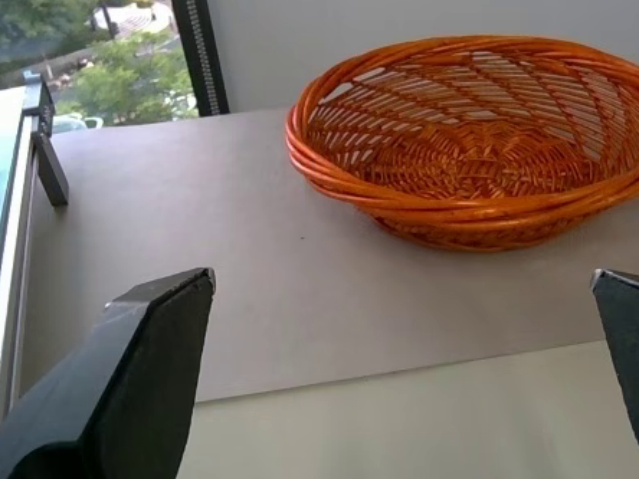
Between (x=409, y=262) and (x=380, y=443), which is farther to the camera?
(x=409, y=262)

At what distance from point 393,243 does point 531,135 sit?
16.6cm

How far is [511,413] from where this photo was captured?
0.812 feet

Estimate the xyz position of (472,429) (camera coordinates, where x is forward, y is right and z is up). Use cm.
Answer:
(24.3, 6.7, -8.3)

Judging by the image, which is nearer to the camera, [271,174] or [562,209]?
[562,209]

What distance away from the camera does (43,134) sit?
0.416m

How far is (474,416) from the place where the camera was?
249 millimetres

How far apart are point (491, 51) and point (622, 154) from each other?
5.00 inches

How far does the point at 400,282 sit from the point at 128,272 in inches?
6.69

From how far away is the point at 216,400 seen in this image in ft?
0.902

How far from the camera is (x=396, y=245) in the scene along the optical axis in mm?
368

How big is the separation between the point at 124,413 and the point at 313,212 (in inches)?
13.56

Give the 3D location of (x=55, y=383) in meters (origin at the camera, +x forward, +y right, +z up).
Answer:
(0.067, -0.030, -0.017)

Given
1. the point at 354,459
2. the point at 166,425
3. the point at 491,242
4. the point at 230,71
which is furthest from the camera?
the point at 230,71

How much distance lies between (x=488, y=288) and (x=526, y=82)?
0.678 feet

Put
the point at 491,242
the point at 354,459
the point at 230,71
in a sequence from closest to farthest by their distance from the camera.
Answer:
1. the point at 354,459
2. the point at 491,242
3. the point at 230,71

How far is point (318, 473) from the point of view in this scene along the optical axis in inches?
9.22

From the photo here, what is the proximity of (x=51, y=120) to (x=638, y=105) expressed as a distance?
421 millimetres

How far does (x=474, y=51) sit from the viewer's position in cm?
44.0

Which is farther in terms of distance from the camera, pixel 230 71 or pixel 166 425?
pixel 230 71

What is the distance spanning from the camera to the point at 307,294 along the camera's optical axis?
0.334 metres

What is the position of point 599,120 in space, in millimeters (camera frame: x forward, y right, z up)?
(420, 211, 91)

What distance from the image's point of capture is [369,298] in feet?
1.063
